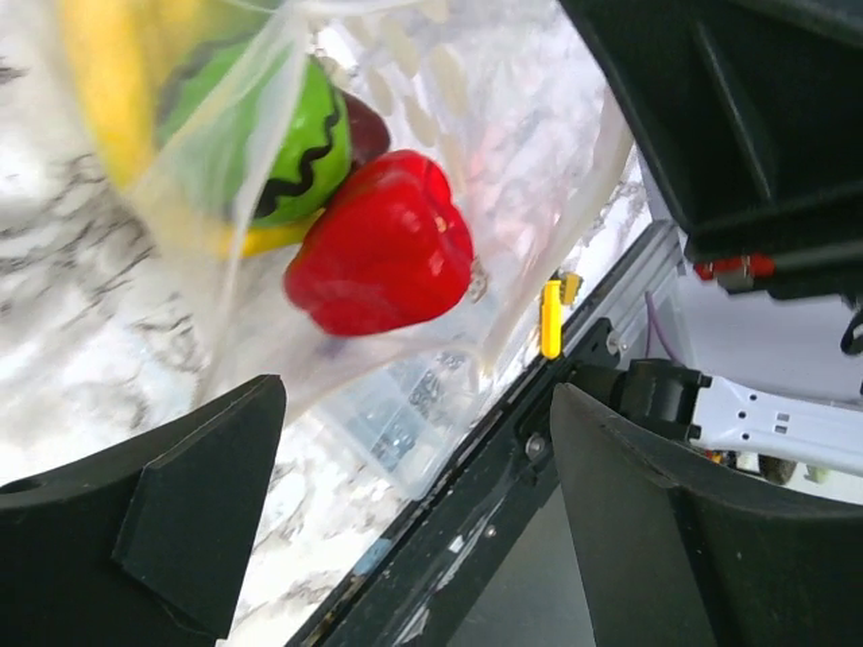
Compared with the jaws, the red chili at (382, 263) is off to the left.
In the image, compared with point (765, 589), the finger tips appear higher.
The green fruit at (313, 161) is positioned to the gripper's left.
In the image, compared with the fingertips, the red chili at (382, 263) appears higher.
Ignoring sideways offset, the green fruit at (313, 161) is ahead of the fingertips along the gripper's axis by 11 cm.
